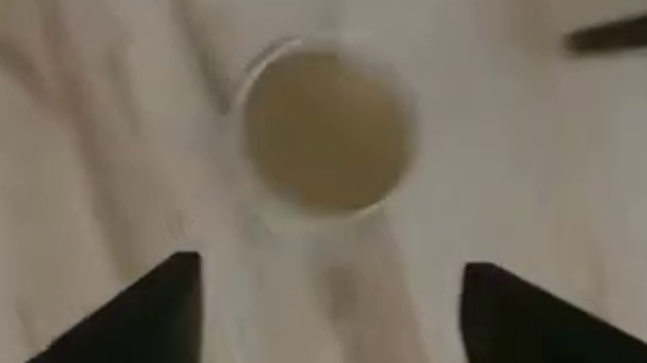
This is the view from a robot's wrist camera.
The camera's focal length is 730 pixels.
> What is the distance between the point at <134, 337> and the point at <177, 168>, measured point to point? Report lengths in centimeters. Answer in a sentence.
The point at <134, 337> and the point at <177, 168> are 26.1 centimeters apart.
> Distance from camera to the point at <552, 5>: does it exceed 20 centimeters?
Yes.
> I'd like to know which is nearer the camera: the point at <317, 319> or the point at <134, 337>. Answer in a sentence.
In this photo, of the point at <317, 319> and the point at <134, 337>, the one closer to the camera is the point at <134, 337>.
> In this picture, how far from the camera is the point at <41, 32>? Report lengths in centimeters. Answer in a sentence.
The point at <41, 32> sits 31.8 centimeters from the camera.
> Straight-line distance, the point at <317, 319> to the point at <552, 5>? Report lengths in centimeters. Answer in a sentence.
The real-world distance between the point at <317, 319> and the point at <552, 5> is approximately 17.8 centimeters.
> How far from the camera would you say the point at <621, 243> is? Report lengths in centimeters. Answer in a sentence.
The estimated depth of the point at <621, 243> from the camera is 34.6 centimeters.
